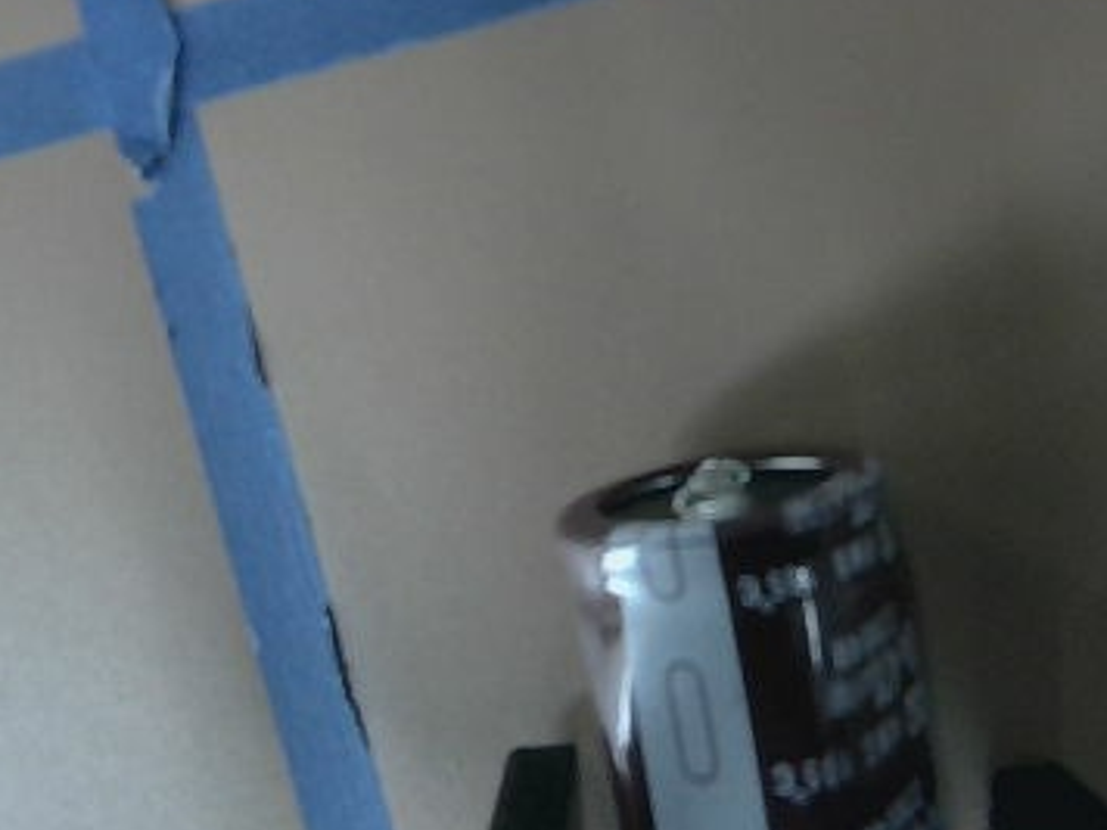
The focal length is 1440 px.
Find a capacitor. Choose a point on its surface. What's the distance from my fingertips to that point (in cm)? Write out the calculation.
Where the fingertips would meet: at (785, 829), depth ≈ 16.0 cm
Capacitor: at (750, 641), depth ≈ 11.7 cm
Ahead = object depth − fingertip depth = 11.7 − 16.0 = -4.3 cm
Right of the fingertips ≈ -0.6 cm
Down from the fingertips ≈ -3.1 cm
Total distance = √(ahead² + right² + down²) = √((-4.3)² + (-0.6)² + (-3.1)²) = 5.3 cm
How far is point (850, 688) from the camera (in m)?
0.12
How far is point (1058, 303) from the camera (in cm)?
14.0
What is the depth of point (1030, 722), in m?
0.15
